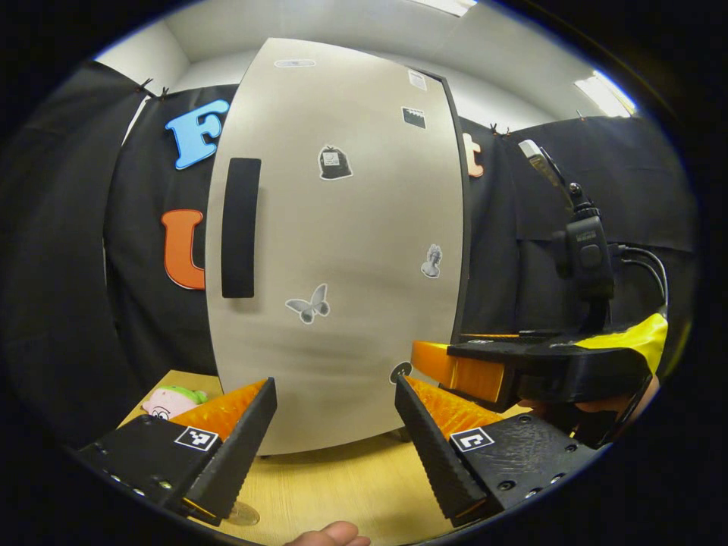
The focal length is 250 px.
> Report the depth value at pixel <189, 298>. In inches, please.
roughly 24.1 inches
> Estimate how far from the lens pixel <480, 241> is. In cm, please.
roughly 95.0 centimeters
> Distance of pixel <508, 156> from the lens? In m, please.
roughly 0.979 meters
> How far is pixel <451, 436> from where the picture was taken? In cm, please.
roughly 7.2 centimeters
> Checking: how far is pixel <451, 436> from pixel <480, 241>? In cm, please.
roughly 101.9 centimeters
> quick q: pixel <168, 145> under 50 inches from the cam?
yep
